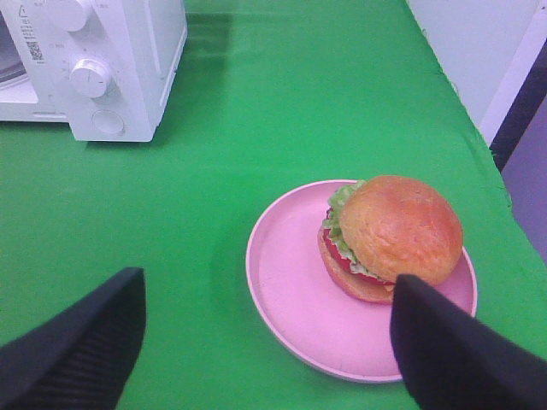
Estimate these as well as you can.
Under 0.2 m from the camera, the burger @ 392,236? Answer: No.
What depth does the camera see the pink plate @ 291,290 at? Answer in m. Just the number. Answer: 0.386
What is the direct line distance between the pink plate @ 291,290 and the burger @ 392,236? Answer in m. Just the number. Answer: 0.110
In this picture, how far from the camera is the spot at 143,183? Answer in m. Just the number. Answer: 0.490
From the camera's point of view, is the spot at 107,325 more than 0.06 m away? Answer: Yes.
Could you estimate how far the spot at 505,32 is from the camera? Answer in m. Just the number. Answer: 0.510
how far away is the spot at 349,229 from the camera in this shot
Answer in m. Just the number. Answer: 0.350
